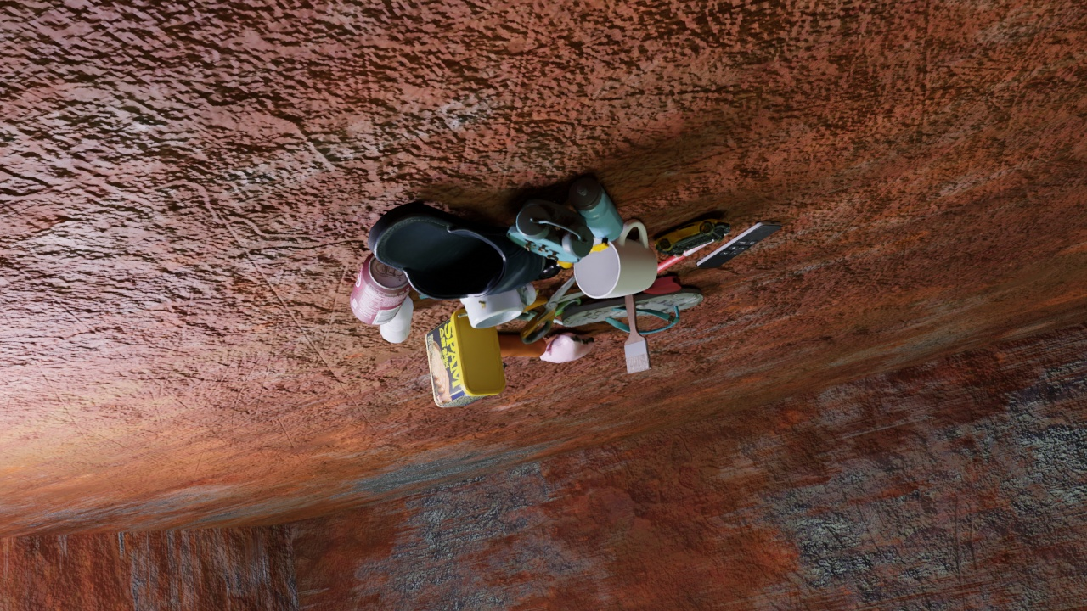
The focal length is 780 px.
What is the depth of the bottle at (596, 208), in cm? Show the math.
Edges: (576, 180), (617, 237)
Physical size ≈ 8.1 cm
Size in the image = √((617 - 576)² + (237 - 180)²) = 70 px
Depth = focal length × physical size / size in the image = 780 × 8.1 / 70 = 90.3 cm
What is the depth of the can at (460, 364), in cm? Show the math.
Edges: (460, 308), (460, 406)
Physical size ≈ 15.3 cm
Size in the image = 406 - 308 = 98 px
Depth = focal length × physical size / size in the image = 780 × 15.3 / 98 = 121.8 cm
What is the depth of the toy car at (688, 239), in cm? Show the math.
Edges: (656, 249), (728, 223)
Physical size ≈ 10.5 cm
Size in the image = √((728 - 656)² + (249 - 223)²) = 77 px
Depth = focal length × physical size / size in the image = 780 × 10.5 / 77 = 106.4 cm
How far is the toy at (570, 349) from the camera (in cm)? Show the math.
Edges: (541, 354), (594, 345)
Physical size ≈ 9.9 cm
Size in the image = √((594 - 541)² + (354 - 345)²) = 54 px
Depth = focal length × physical size / size in the image = 780 × 9.9 / 54 = 143.0 cm
